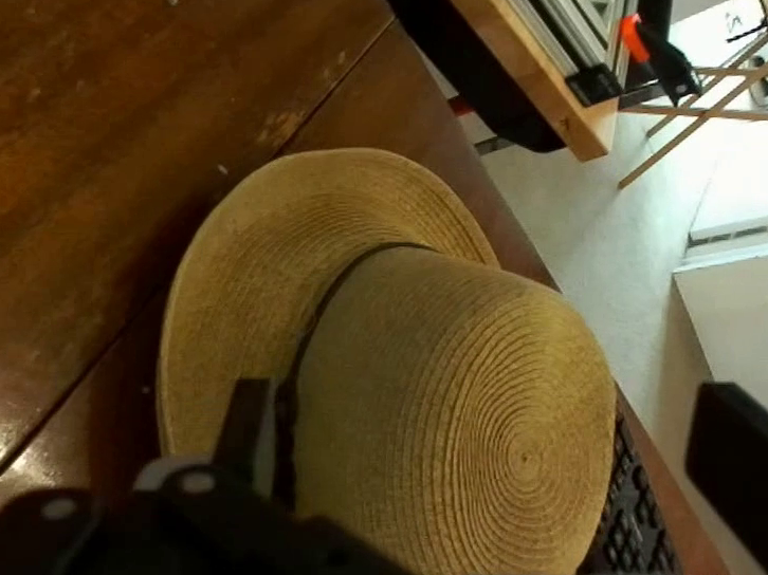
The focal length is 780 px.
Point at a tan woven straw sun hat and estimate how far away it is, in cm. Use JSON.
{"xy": [452, 379], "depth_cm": 32.9}
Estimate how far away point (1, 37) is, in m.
0.328
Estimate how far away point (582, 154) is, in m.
0.745
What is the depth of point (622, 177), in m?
2.609
